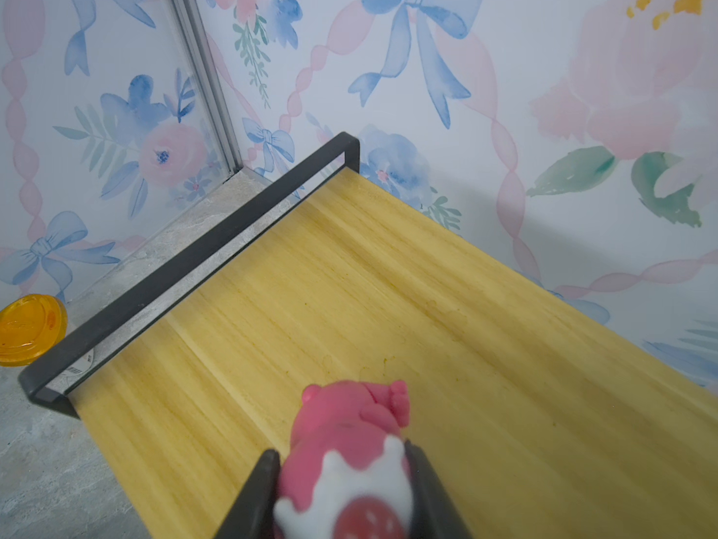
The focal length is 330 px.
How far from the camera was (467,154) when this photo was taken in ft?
1.44

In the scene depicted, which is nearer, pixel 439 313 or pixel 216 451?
pixel 216 451

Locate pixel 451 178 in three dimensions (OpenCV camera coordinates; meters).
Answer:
(0.127, -0.119, 0.472)

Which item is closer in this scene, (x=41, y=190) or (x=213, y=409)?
(x=213, y=409)

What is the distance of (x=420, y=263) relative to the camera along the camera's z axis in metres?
0.19

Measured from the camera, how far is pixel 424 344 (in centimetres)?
16.3

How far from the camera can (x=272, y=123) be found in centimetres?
62.2

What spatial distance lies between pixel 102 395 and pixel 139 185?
0.60m

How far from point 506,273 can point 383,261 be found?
0.07 metres

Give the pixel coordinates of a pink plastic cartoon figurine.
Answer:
(343, 422)

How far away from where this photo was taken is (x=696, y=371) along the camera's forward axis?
1.448ft

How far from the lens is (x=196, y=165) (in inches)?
27.99

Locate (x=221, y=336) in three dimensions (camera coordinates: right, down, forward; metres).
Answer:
(-0.070, 0.032, 0.162)

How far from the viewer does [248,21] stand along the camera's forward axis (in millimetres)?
505

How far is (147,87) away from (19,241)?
313 mm

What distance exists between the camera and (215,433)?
0.14 metres

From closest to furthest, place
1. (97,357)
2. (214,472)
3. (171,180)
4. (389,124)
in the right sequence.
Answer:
1. (214,472)
2. (97,357)
3. (389,124)
4. (171,180)

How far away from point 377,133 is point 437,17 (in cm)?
16.0
